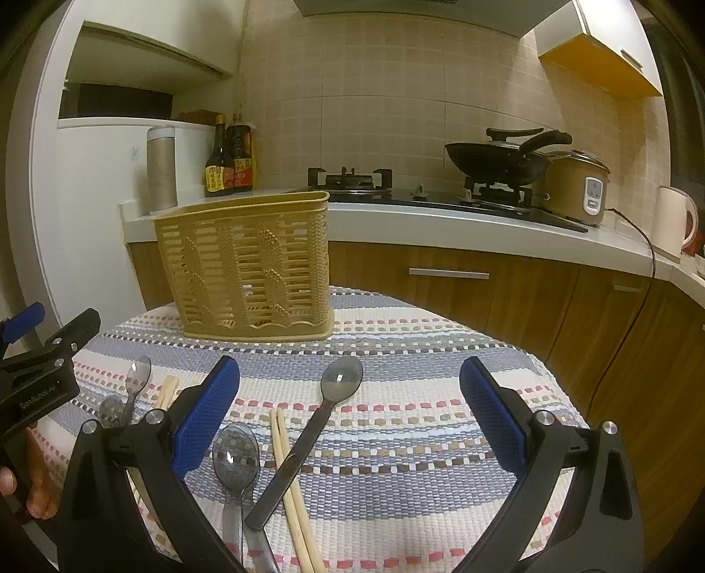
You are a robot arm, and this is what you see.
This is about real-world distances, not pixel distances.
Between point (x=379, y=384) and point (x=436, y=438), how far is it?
About 7.3 cm.
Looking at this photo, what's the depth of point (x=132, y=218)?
About 47.1 cm.
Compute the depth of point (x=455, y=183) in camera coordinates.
About 90.2 cm.
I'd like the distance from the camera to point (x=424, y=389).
About 21.9 cm.
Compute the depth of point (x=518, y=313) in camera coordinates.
About 46.3 cm.
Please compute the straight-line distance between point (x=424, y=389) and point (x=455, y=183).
About 89.2 cm.
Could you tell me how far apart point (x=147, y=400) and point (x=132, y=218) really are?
About 50.5 cm.
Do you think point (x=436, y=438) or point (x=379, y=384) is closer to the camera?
Point (x=436, y=438).
